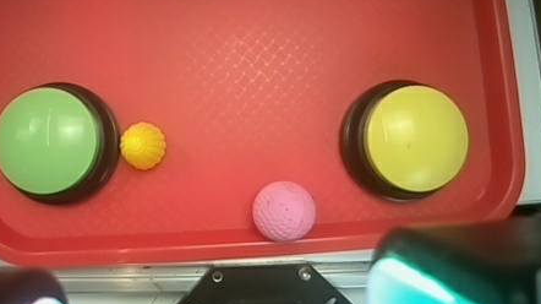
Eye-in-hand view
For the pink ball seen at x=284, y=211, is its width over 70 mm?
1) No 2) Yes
1)
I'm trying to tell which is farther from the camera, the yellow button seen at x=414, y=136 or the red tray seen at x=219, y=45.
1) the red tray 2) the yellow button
1)
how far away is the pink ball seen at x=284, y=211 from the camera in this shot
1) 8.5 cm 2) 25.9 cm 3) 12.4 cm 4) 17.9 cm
2)
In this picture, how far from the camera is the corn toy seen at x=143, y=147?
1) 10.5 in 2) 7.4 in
1)
